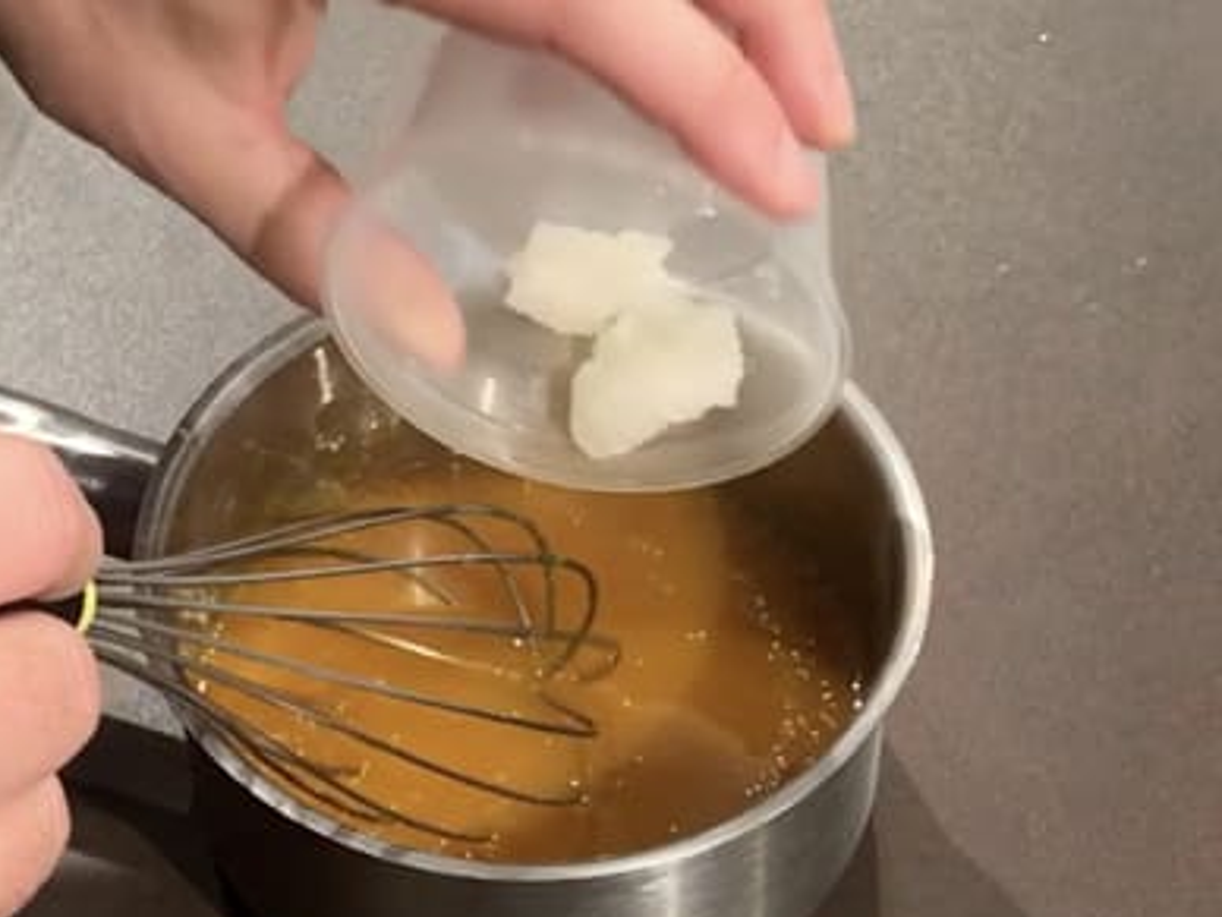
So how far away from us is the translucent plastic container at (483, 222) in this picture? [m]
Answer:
about 0.610 m
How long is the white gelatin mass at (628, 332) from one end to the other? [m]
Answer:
about 0.044 m
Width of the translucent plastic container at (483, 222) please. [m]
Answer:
about 0.093 m
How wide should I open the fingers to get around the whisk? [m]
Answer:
about 0.064 m
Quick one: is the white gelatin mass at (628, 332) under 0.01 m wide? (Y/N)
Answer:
N
